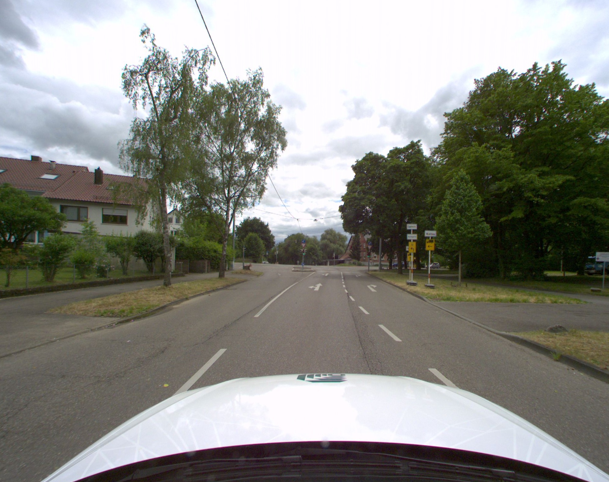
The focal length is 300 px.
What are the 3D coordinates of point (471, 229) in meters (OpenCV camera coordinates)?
(9.04, -0.59, 15.57)

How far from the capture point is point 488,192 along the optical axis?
792 inches

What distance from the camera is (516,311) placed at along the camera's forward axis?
8.95 m

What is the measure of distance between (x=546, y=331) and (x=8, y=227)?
25.4 m

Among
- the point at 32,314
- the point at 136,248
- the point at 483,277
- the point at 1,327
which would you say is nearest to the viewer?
the point at 1,327

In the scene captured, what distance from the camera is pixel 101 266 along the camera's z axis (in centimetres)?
1568

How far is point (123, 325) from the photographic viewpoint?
24.3 ft

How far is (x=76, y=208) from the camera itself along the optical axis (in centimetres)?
2690

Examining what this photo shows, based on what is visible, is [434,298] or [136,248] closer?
[434,298]

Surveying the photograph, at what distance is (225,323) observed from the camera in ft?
24.2

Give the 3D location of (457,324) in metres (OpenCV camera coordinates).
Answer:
(3.82, 2.06, 7.07)

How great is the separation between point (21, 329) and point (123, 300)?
3.52 metres

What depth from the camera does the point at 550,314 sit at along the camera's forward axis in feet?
27.6

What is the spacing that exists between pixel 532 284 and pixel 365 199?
15003 mm

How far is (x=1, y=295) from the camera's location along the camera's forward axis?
10207 millimetres

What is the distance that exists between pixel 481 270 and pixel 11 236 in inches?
1341

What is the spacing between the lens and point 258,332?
6.41m

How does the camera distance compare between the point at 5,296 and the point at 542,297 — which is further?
the point at 542,297

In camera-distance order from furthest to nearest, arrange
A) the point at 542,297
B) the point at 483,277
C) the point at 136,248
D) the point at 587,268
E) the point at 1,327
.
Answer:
the point at 587,268 > the point at 483,277 > the point at 136,248 > the point at 542,297 > the point at 1,327

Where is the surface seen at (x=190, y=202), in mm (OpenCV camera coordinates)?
(-6736, -2217, 18052)

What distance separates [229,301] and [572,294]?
16722mm

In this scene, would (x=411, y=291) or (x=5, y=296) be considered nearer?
(x=5, y=296)

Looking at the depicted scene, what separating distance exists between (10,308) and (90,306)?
1935mm
